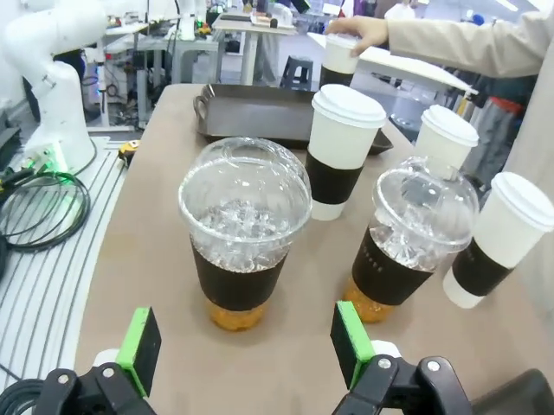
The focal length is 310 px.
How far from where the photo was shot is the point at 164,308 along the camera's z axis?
290mm

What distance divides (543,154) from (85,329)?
663 millimetres

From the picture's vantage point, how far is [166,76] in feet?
7.898

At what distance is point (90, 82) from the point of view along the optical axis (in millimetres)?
2344

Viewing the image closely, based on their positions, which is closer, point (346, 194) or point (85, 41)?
point (346, 194)

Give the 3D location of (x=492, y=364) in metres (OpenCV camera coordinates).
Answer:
(0.250, 0.175, 0.274)

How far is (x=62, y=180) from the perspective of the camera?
59.5 centimetres

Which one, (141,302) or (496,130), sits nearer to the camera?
(141,302)

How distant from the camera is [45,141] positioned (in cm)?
56.1

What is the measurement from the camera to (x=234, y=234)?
0.593ft

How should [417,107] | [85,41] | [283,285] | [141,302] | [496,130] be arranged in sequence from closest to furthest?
1. [141,302]
2. [283,285]
3. [85,41]
4. [496,130]
5. [417,107]

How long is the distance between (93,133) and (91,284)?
244.4 centimetres

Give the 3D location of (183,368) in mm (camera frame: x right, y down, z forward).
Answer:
(-83, 136, 246)

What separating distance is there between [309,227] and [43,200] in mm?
587

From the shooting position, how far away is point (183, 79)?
2487 mm

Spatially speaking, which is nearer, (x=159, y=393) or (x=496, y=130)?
(x=159, y=393)

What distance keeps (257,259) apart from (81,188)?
22.80 inches

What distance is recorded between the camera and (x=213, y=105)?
67.1cm

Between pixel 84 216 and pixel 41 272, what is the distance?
151 mm

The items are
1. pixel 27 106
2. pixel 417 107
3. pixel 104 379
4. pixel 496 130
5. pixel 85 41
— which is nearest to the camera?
pixel 104 379

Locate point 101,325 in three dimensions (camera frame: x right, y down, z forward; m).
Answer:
(-0.171, 0.108, 0.259)

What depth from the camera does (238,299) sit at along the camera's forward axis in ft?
0.772

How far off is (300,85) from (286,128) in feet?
10.978
